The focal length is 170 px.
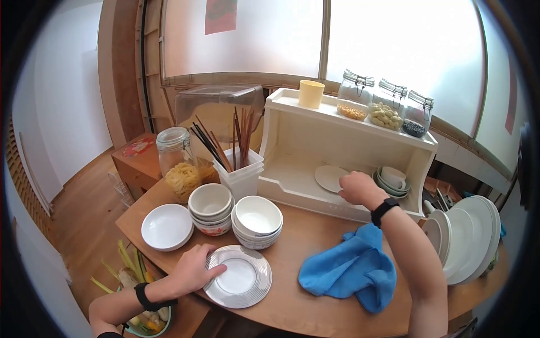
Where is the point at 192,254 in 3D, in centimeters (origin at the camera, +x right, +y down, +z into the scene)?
(-15.3, 17.6, 29.4)

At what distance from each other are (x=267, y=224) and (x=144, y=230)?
1.027 feet

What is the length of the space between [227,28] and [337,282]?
931mm

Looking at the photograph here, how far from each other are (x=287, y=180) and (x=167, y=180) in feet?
1.221

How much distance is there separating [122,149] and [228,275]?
1158 mm

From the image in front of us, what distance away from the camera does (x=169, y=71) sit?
77.7 cm

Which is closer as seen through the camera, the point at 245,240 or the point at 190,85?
the point at 245,240

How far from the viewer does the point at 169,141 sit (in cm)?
39.3

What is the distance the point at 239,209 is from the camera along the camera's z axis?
1.380 ft

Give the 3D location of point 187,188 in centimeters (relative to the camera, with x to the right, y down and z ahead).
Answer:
(-23.1, 6.3, 45.4)

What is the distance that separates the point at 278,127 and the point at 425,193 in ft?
2.307

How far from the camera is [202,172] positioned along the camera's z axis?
20.98 inches

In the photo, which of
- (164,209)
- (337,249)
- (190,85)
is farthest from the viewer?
(190,85)

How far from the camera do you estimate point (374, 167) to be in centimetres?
59.8

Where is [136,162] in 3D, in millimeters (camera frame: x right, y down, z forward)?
(-760, -24, 785)

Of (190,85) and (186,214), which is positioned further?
(190,85)

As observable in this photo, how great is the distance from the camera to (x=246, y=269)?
32.6 centimetres

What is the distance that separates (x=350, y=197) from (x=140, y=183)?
1.046 metres

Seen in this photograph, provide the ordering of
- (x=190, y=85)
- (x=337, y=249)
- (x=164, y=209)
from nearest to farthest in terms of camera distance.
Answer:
(x=337, y=249)
(x=164, y=209)
(x=190, y=85)

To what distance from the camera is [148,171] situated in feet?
2.415

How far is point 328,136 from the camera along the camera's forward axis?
0.612 m

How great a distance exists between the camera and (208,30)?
569 mm
